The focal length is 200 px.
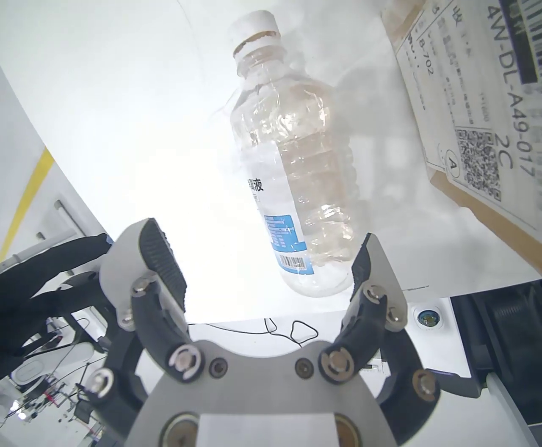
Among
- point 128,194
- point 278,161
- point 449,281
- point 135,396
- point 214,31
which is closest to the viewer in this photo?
point 135,396

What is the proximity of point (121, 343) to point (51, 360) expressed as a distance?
195.9 centimetres

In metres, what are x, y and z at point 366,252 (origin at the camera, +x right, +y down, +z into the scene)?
(0.057, 0.015, 0.112)

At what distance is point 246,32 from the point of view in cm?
10.4

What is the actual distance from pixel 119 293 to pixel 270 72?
0.135 meters

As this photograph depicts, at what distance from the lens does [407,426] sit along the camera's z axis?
5.4 centimetres

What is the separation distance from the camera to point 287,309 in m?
0.260

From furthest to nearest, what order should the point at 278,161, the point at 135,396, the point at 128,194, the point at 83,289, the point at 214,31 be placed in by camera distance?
the point at 83,289, the point at 128,194, the point at 214,31, the point at 278,161, the point at 135,396

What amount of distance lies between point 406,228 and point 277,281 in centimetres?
14.4

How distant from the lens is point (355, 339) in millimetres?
67

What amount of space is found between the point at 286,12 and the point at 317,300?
0.260m

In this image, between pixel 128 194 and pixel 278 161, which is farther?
pixel 128 194

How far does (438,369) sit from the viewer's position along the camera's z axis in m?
0.565

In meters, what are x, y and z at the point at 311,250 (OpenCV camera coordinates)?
(0.032, 0.017, 0.134)

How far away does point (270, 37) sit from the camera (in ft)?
0.347

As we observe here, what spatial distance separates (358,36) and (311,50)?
3.1 cm

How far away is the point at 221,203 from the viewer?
21.5 cm

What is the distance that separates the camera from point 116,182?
0.251m

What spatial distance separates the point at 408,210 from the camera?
161 millimetres

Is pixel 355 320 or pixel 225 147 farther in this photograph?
pixel 225 147

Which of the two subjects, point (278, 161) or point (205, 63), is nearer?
point (278, 161)

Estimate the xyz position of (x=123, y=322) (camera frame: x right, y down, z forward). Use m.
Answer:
(-0.057, 0.040, 0.080)

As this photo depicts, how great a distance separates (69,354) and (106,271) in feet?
6.489
